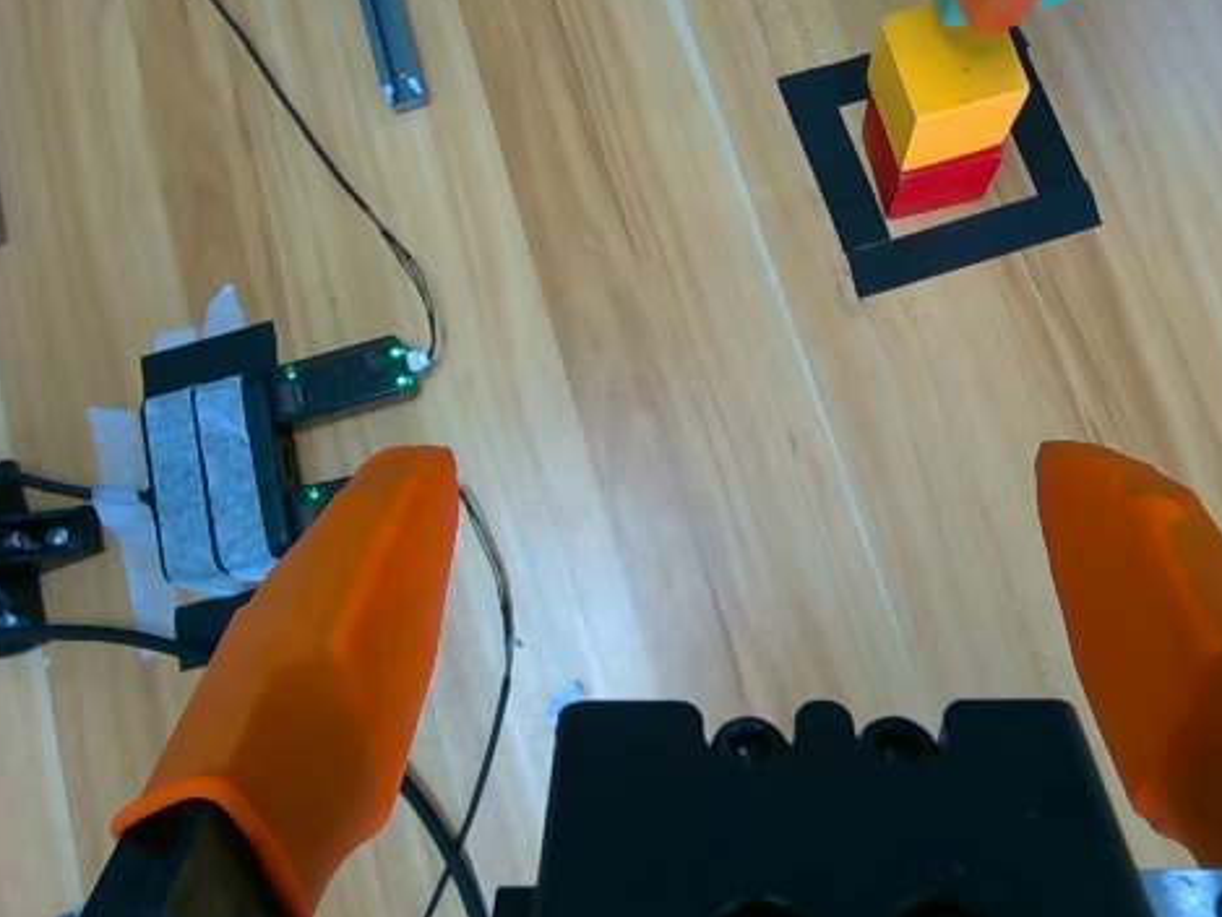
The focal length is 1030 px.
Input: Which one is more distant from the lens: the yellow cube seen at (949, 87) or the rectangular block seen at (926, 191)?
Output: the rectangular block
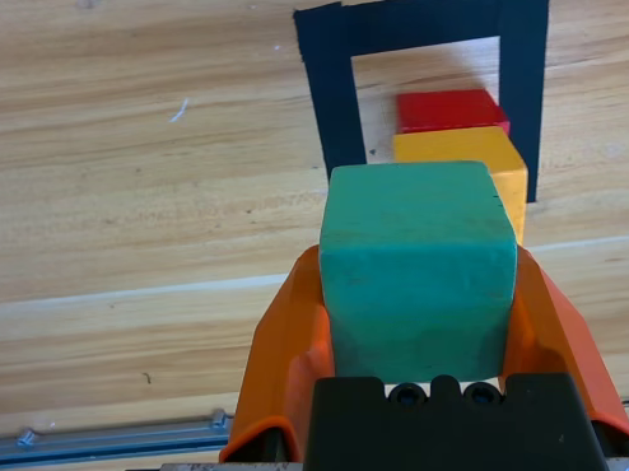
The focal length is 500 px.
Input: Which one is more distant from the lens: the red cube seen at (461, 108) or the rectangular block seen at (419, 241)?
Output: the red cube
